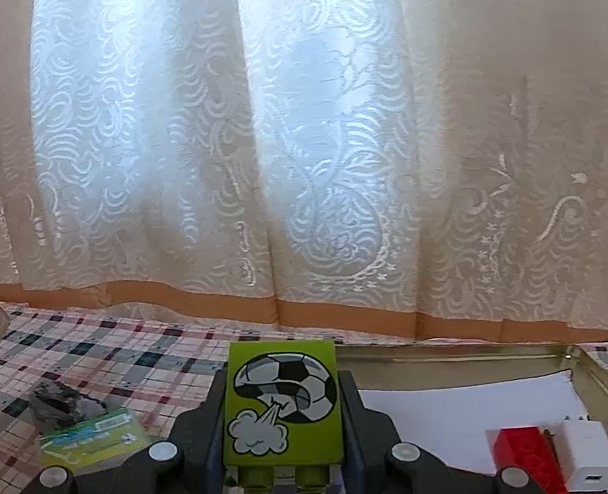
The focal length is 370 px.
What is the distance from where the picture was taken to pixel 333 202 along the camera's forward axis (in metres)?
0.34

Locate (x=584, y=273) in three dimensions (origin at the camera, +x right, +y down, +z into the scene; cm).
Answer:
(31.1, 1.9, 32.3)

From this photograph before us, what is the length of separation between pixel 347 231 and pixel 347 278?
4.9 centimetres

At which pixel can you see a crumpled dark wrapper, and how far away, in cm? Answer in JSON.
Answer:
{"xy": [60, 404], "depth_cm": 19.8}

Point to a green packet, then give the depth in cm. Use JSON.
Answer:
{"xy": [93, 437], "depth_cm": 18.3}

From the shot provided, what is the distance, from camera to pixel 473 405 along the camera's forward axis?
0.823ft

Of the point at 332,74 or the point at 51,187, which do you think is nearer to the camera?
the point at 332,74

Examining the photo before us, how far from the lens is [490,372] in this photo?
0.887ft

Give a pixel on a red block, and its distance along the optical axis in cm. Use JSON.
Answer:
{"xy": [527, 458], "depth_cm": 17.0}

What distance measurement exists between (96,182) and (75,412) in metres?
0.27

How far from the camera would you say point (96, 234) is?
0.39 metres

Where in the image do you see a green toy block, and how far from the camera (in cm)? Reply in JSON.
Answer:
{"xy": [283, 407], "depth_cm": 9.1}

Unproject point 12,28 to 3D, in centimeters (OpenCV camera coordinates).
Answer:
(-34.3, -28.3, 28.7)

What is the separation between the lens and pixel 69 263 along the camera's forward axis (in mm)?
385

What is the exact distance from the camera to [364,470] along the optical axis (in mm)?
69

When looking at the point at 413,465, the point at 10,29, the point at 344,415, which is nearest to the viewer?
the point at 413,465

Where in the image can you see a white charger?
[587,455]

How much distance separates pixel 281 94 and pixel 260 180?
3.33 inches

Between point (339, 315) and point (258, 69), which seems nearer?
point (258, 69)

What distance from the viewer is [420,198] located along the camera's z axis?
33.2 centimetres

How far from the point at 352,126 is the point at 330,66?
0.06m

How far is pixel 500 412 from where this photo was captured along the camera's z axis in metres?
0.24
